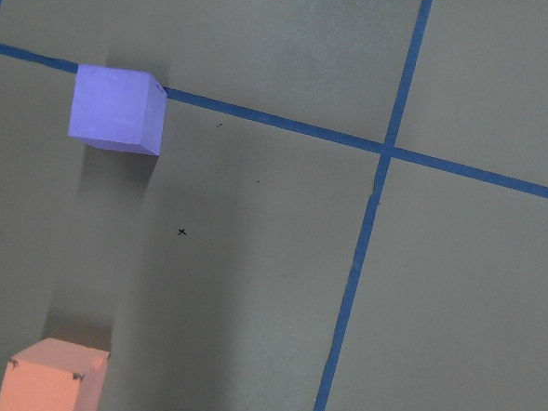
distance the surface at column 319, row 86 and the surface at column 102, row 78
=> ~19.4 centimeters
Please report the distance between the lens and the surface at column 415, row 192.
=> ~40.8 centimeters
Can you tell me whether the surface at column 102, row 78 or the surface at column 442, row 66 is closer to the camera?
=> The surface at column 102, row 78
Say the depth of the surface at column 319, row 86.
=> ~41.0 centimeters
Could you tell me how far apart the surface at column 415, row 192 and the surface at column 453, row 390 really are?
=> ~18.6 centimeters
